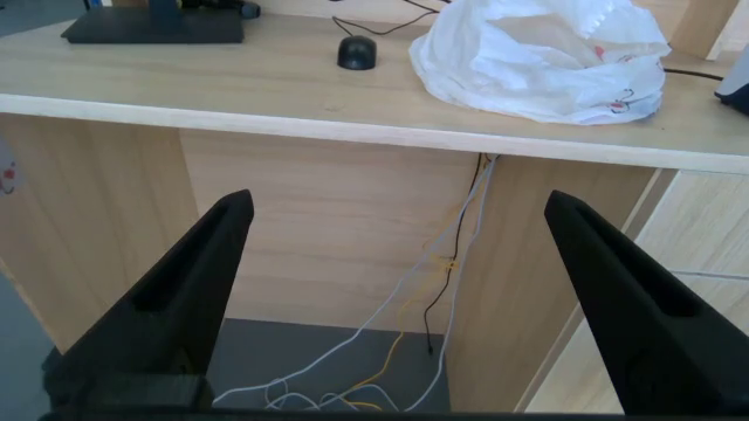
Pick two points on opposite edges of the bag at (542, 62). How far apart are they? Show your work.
True size ≈ 27.7 cm
Opposite edges: (412, 62), (659, 62)
Size in the image = 659 - 412 = 247 px
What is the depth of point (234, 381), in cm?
112.8
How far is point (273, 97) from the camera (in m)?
0.407
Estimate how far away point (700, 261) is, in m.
0.465
